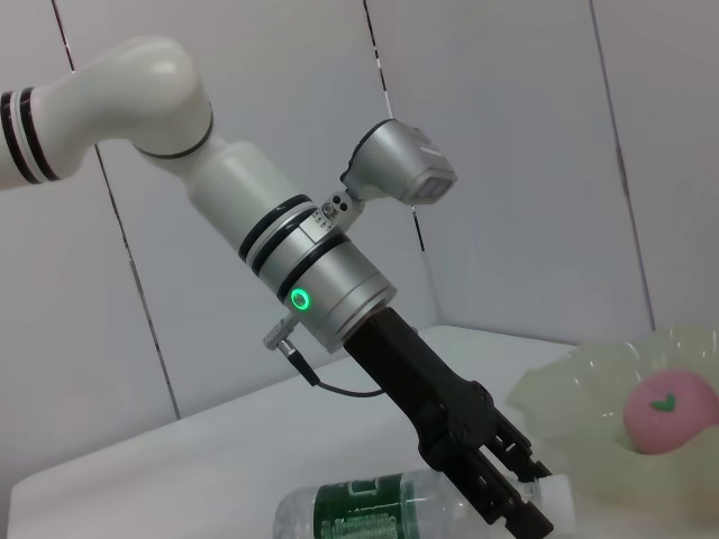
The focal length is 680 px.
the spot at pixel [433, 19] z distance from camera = 0.840m
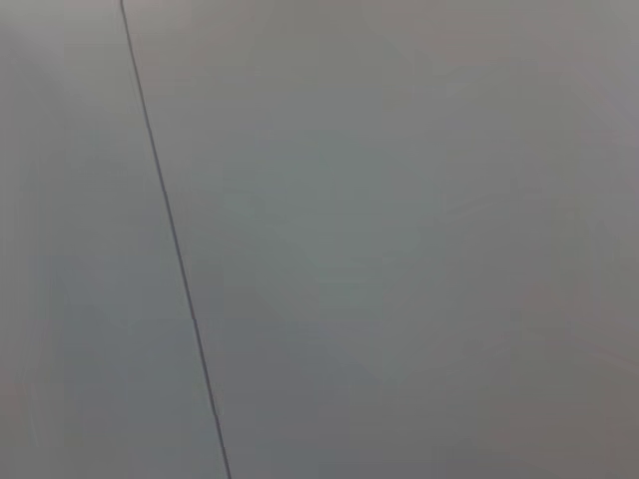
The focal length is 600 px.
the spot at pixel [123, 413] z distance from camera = 0.569m
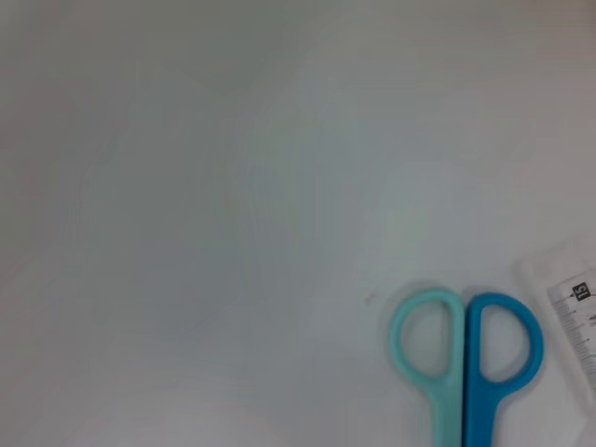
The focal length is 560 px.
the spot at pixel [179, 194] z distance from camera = 0.220m
